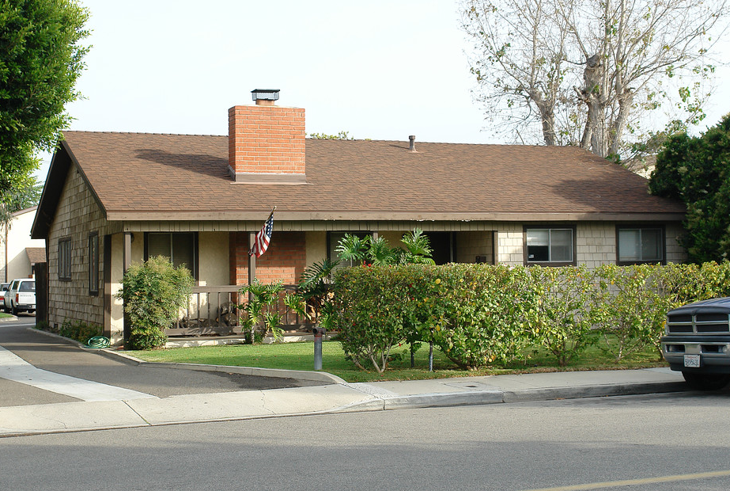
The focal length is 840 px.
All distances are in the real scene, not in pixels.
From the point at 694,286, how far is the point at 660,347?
1195 millimetres

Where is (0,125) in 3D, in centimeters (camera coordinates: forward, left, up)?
(1257, 553, 182)

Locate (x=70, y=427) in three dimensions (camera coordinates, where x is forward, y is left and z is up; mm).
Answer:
(9617, 3395, -2094)

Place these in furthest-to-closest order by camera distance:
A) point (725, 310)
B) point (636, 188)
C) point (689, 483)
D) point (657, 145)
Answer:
point (657, 145) > point (636, 188) > point (725, 310) > point (689, 483)

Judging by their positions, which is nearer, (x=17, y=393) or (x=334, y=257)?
(x=17, y=393)

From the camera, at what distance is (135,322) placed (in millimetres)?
16972

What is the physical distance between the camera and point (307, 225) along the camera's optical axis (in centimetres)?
1894

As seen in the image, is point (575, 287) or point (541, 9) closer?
point (575, 287)

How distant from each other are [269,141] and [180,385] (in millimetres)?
9401

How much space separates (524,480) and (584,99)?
28.6 metres

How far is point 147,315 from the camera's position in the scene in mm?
16959

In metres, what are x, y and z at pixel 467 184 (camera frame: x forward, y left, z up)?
(21.88, -2.66, 1.60)

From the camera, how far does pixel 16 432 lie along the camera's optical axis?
9.33 metres

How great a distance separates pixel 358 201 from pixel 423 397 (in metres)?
8.93

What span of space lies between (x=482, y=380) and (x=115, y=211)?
8522 millimetres

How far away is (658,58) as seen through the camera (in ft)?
104

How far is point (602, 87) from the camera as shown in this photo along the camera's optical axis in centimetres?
3247

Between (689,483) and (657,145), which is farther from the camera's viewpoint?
(657,145)

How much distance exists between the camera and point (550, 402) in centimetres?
1126

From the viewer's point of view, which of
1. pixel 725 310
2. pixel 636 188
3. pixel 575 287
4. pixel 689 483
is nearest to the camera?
pixel 689 483

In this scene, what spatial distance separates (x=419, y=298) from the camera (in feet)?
42.0

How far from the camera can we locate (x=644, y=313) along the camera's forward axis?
14095 millimetres

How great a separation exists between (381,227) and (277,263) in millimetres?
2684
